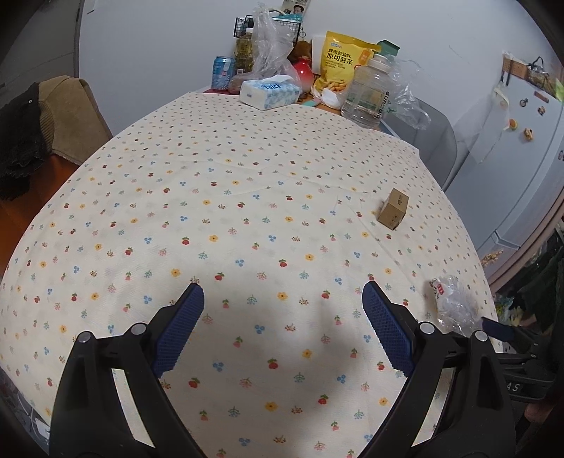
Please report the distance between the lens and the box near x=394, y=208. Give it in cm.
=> 23.3 cm.
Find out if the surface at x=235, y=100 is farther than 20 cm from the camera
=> yes
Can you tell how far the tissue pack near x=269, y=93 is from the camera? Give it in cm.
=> Looks like 42.6 cm.
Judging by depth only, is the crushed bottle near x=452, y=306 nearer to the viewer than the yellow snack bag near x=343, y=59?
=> yes
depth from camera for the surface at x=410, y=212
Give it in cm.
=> I'd estimate 29.2 cm.
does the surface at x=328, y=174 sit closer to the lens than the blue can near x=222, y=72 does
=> yes
